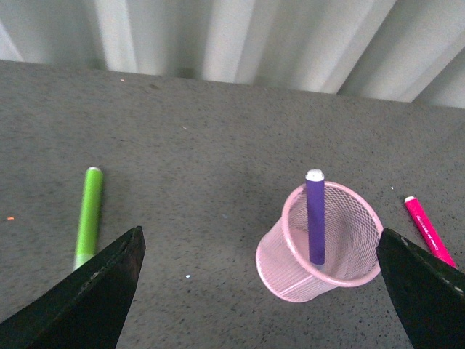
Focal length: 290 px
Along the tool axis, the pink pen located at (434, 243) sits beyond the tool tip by 7.6 inches.
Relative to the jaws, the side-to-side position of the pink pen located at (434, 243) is 9.6 inches to the right.
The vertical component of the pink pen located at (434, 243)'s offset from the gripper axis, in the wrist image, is 7.1 inches down.
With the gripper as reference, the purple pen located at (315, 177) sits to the right.
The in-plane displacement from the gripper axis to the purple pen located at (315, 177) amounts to 2.3 inches to the right and 1.8 inches down.
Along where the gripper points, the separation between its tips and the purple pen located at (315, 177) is 4.9 inches.
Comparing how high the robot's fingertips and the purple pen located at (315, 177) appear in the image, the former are lower.
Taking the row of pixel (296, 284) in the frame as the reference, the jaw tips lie above it.
